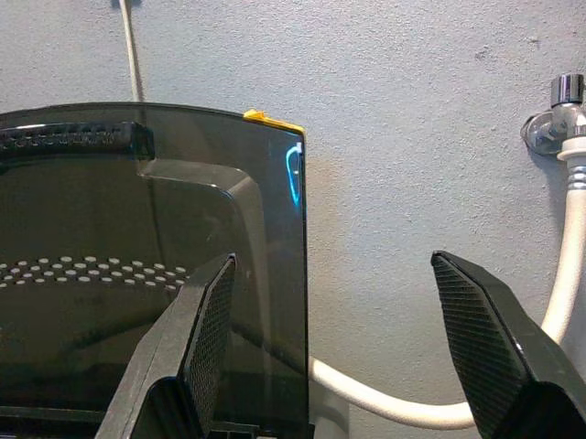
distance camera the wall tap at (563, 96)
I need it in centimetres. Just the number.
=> 37.8
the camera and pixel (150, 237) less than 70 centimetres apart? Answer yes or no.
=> Yes.
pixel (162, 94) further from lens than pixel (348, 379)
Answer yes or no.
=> Yes.
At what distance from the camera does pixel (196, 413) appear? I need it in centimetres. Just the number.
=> 7.3
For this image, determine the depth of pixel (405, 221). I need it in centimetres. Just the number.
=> 43.6
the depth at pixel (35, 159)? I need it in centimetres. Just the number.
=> 31.5
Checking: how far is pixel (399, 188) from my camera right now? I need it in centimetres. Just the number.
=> 43.5
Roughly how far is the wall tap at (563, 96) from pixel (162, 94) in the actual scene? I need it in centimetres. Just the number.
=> 45.4
